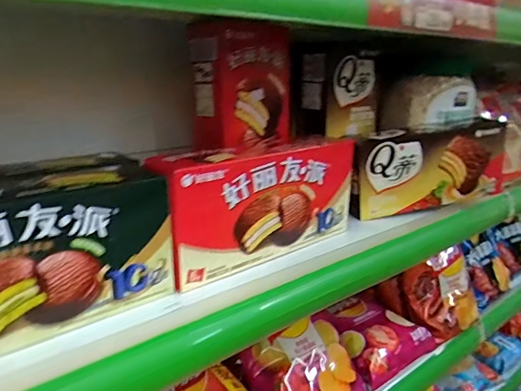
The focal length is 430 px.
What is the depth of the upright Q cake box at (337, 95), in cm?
62.3
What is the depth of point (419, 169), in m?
0.578
